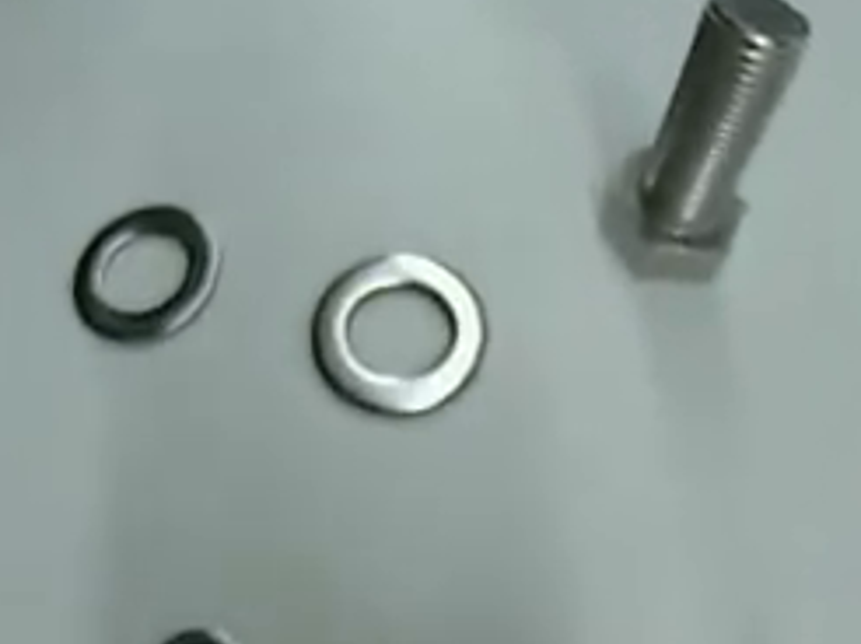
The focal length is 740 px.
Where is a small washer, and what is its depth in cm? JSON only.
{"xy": [400, 397], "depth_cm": 14.6}
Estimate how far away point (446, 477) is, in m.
0.140
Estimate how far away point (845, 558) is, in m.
0.132
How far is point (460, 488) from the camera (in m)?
0.140
